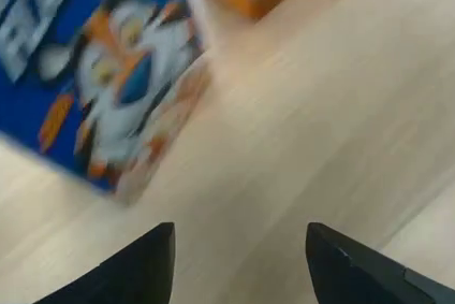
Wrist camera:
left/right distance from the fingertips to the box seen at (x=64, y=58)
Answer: 1.8 in left or so.
